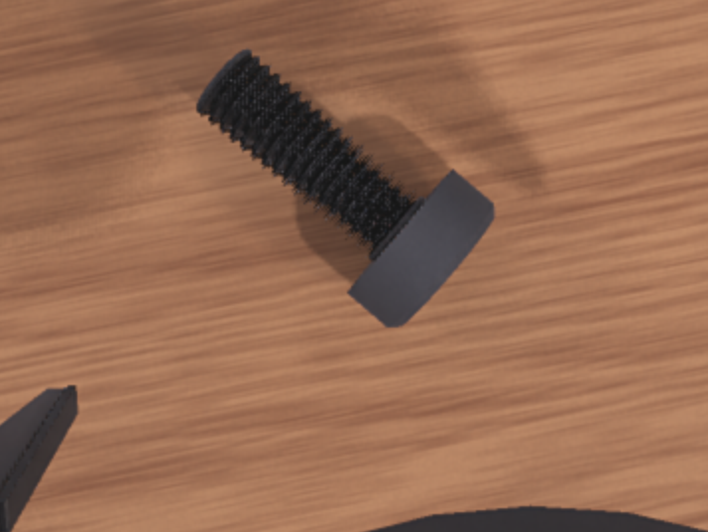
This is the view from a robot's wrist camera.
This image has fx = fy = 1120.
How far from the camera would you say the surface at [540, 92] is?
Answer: 223 mm
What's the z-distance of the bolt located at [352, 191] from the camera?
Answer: 204 mm
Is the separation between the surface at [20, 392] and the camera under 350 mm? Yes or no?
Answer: Yes
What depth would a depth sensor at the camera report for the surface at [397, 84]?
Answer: 223 mm
